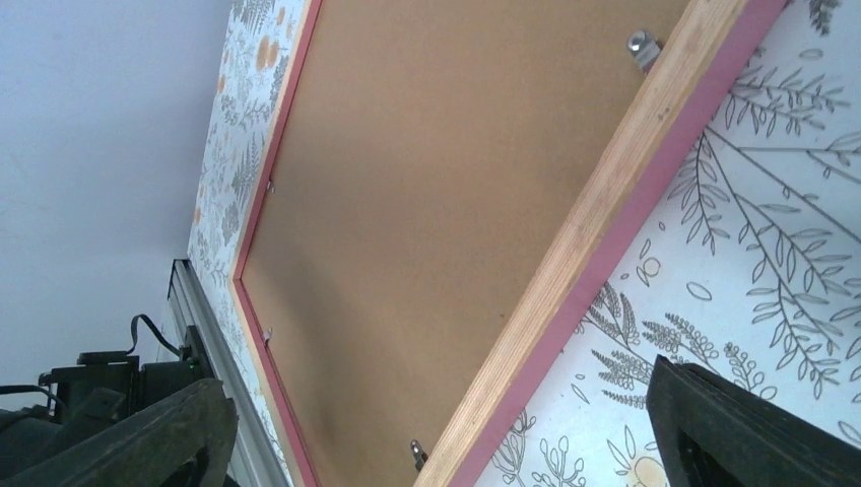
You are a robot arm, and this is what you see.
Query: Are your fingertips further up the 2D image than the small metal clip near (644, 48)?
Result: no
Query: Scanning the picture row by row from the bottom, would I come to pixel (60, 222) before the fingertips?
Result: no
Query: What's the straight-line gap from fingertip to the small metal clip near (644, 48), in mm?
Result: 131
